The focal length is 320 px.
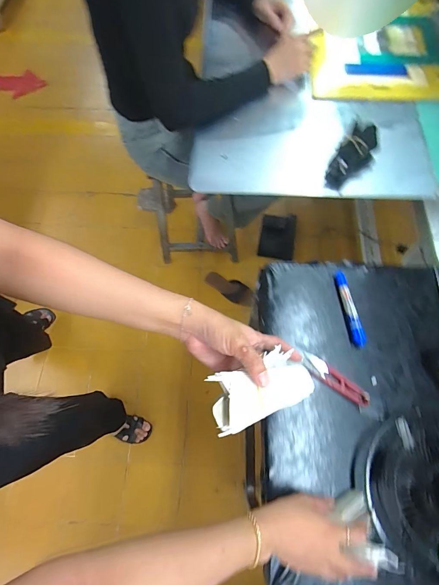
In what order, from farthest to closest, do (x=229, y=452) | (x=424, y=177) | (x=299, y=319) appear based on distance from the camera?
(x=229, y=452) > (x=424, y=177) > (x=299, y=319)

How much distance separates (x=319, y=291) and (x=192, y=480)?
34.66 inches

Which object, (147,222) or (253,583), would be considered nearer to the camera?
(253,583)

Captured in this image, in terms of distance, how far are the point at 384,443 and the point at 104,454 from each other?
39.61 inches

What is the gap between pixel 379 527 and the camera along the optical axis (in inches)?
16.44

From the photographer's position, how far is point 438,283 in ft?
1.91

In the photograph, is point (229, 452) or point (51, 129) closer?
point (229, 452)

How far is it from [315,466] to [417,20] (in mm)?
1047

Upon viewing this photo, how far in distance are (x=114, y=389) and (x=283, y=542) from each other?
40.13 inches

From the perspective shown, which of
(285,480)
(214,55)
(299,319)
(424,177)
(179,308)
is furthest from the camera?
(214,55)

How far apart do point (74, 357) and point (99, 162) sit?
3.375 feet

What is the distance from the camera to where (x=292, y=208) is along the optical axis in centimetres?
145.1

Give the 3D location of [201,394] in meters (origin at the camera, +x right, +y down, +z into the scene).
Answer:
(-0.073, 0.403, 1.250)

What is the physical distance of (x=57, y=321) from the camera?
1.29 metres

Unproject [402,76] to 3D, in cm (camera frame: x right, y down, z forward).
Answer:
(40.7, -48.1, 71.8)

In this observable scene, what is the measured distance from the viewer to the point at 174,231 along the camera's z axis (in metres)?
1.57

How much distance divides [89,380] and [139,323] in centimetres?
102.5

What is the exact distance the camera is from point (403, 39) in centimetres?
75.1

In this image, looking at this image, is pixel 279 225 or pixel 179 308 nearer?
pixel 179 308

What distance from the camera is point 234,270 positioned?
1432mm

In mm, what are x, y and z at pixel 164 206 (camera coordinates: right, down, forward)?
(-268, -419, 1574)

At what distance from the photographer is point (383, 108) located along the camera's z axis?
0.69m

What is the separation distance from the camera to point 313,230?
4.855 feet
